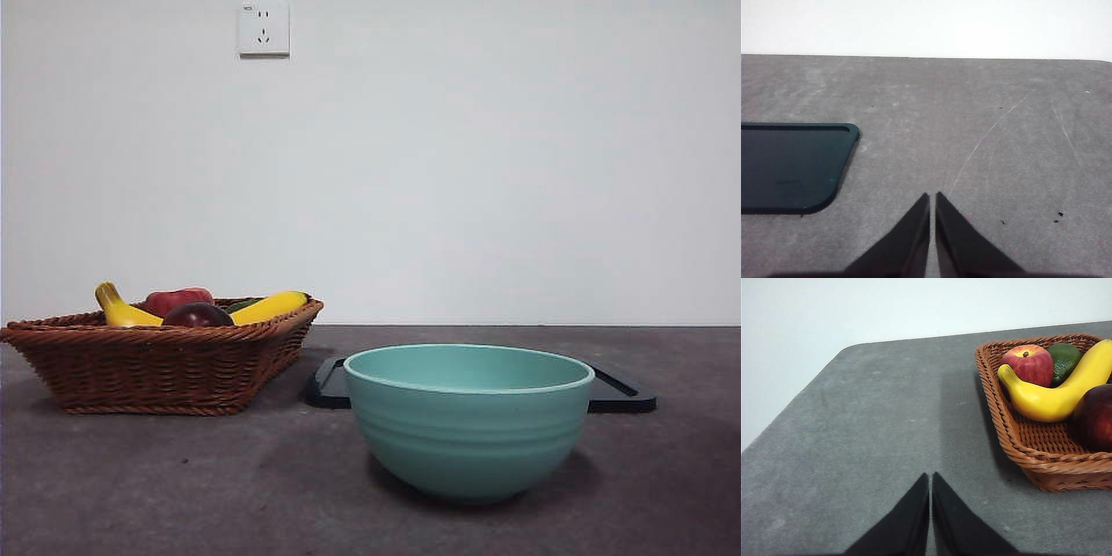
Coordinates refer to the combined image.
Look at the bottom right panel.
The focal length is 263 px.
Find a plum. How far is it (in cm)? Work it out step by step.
Position in the image: (1096, 417)
Edges: (1092, 389), (1092, 449)
Size in the image = 449 - 389 = 60 px
Physical size ≈ 6.3 cm
Depth = focal length · physical size / size in the image = 263 · 6.3 / 60 = 27.6 cm
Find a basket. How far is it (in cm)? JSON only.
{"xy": [1019, 446], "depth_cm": 21.5}
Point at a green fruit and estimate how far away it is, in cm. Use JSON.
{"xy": [1065, 359], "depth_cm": 36.1}
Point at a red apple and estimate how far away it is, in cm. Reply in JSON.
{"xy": [1029, 364], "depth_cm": 32.4}
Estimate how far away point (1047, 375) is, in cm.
33.2
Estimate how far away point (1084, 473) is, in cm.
19.6
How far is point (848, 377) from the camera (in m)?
0.533
